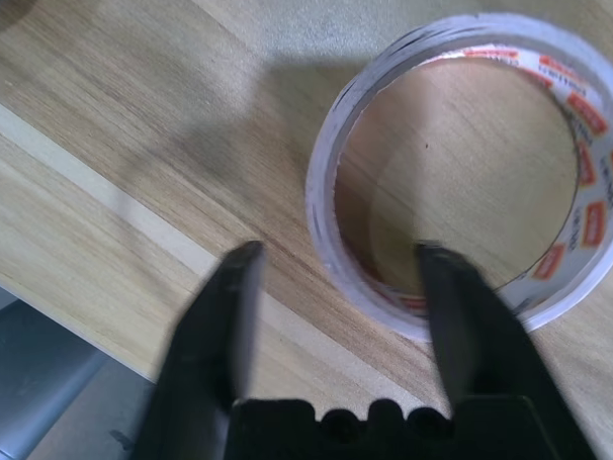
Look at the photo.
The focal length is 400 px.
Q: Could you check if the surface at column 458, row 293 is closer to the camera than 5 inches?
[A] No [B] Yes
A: B
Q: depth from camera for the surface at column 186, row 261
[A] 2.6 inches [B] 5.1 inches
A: B
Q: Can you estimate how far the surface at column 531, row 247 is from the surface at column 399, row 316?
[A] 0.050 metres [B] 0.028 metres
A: A
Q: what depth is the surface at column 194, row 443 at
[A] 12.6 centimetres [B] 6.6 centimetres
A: B
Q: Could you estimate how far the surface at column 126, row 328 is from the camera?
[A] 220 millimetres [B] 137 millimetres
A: B
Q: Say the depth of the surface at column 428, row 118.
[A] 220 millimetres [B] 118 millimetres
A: B
